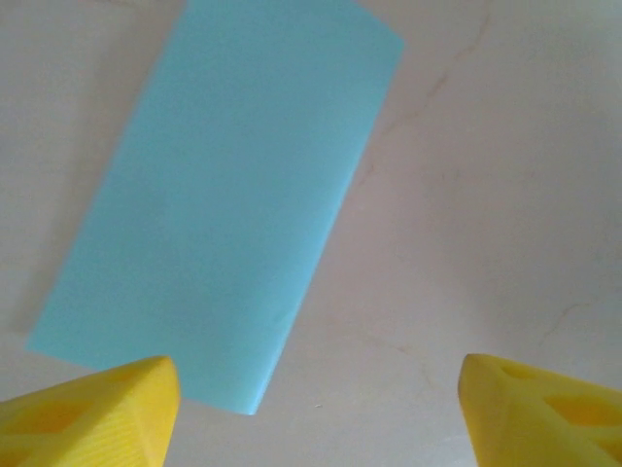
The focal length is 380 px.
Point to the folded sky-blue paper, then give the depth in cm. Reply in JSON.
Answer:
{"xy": [214, 195], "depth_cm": 17.0}

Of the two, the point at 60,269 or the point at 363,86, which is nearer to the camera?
the point at 60,269

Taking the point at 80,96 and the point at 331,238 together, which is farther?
the point at 331,238

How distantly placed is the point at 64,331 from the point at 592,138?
1.016ft

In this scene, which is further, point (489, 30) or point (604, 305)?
point (604, 305)

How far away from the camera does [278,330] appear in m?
0.18

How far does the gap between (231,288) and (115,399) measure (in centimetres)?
10.6

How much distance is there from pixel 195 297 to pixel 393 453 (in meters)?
0.14

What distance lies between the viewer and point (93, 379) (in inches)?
3.06

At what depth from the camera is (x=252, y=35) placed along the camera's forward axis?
170 millimetres

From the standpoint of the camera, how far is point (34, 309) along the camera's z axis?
15.1 centimetres

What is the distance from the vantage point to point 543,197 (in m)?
0.23

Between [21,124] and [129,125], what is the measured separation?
38mm

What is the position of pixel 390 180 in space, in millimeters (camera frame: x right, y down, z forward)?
(41, -27, 197)

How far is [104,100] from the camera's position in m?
0.15

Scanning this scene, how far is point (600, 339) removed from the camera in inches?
10.07

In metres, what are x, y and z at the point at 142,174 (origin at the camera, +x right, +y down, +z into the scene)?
(-0.071, -0.025, 0.160)

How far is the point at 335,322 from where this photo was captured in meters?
0.19
